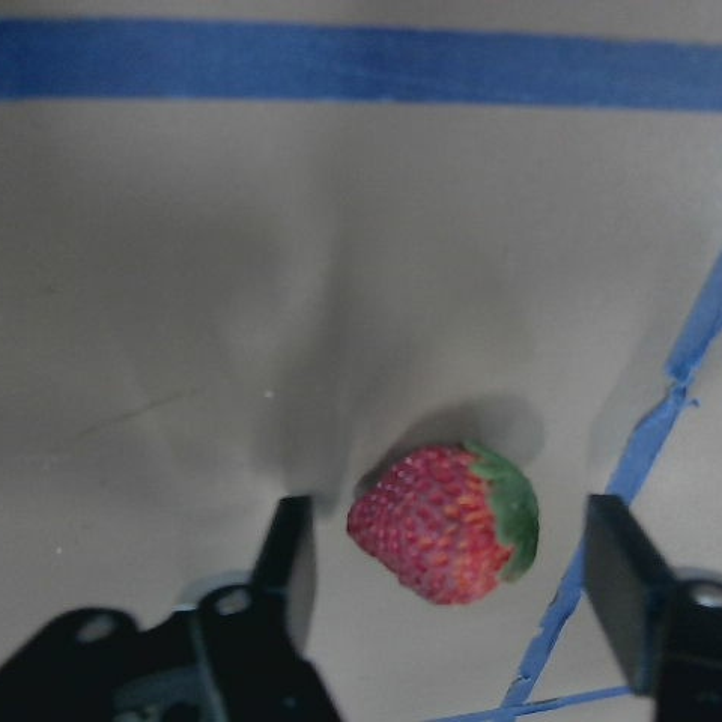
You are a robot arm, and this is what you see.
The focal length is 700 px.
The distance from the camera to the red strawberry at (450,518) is 130 millimetres.
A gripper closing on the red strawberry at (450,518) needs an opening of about 31 millimetres.
